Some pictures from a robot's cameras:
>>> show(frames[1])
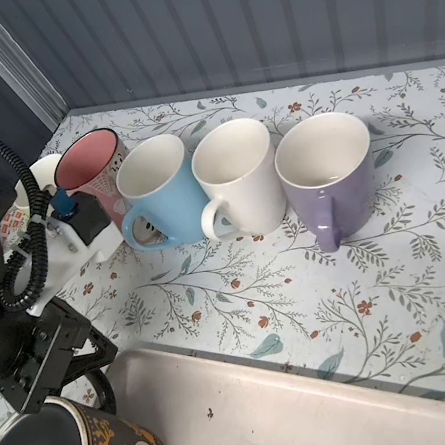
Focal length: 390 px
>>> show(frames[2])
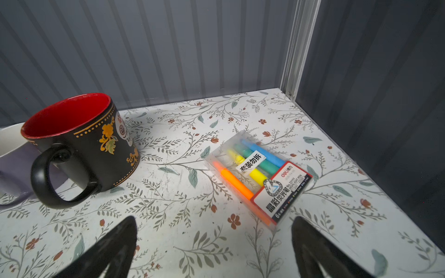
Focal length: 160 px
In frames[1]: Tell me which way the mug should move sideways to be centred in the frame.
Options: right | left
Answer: left
